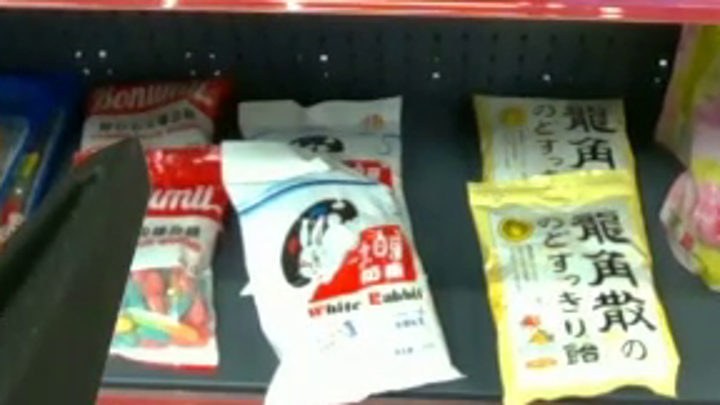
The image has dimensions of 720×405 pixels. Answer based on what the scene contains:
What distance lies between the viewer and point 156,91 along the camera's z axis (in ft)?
2.00

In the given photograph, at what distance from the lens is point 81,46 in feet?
1.99

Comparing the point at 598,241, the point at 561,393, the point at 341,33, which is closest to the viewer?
the point at 561,393

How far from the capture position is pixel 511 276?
51.2 centimetres

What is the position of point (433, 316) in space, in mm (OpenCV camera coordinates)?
(45, 69, 496)

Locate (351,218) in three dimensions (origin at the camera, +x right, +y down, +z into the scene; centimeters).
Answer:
(-0.5, 1.0, 49.7)

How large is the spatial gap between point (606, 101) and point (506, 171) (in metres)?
0.10

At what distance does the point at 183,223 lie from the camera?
0.53 metres

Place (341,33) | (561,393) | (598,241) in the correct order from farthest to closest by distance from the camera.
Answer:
(341,33) → (598,241) → (561,393)

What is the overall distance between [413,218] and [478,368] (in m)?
0.12

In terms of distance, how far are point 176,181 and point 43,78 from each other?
153mm

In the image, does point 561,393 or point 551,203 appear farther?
point 551,203

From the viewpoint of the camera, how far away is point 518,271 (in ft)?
1.68

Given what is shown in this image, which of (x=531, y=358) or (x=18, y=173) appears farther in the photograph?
(x=18, y=173)

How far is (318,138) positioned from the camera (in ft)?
1.90

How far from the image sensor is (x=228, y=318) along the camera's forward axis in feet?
1.71

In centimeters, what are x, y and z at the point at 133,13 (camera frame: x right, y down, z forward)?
(-15.7, -13.1, 58.6)

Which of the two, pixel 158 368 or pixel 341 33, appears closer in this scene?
pixel 158 368

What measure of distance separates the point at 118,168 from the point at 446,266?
42.9 cm

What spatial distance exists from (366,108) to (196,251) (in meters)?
0.16

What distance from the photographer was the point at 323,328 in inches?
18.76

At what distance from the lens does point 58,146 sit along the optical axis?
604 mm

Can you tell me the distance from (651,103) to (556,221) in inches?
5.64
